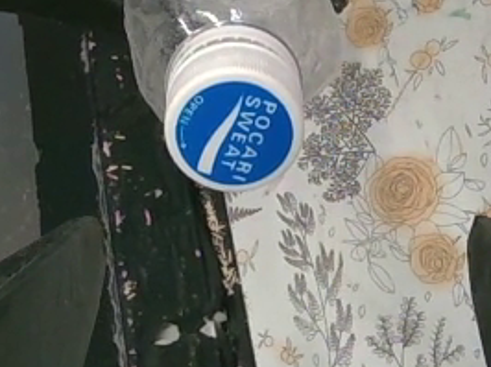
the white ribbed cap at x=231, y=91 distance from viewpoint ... 0.147 m
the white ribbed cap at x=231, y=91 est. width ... 0.028 m
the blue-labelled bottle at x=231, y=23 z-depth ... 0.173 m
